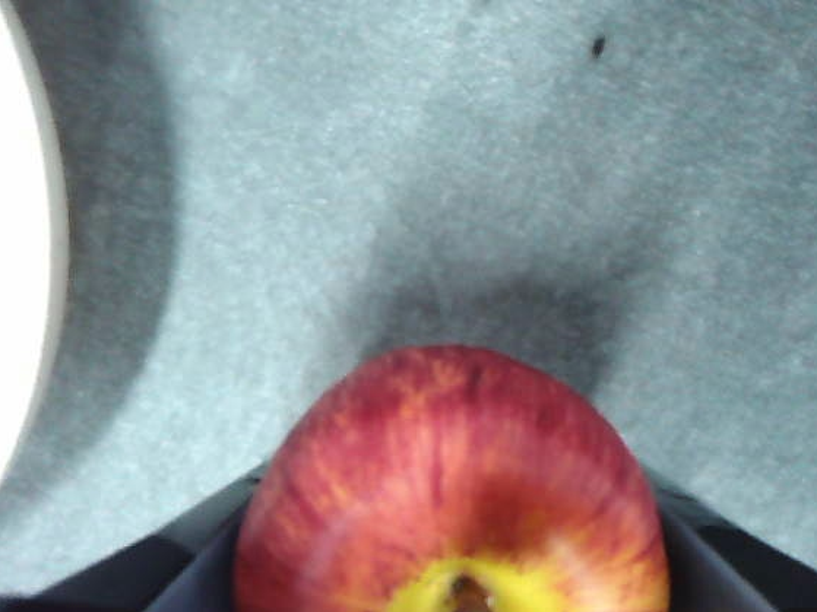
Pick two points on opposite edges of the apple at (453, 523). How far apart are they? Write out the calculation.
Actual size ≈ 6.0 cm
Edges: (243, 523), (659, 523)
Size in the image = 659 − 243 = 416 px
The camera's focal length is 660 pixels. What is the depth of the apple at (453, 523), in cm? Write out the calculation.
Depth = focal length × actual size / size in the image = 660 × 6.0 / 416 = 9.5 cm
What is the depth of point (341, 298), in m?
0.149
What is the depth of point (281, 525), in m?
0.090
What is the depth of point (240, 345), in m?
0.152
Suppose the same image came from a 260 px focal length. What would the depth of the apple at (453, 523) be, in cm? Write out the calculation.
Depth = focal length × actual size / size in the image = 260 × 6.0 / 416 = 3.8 cm
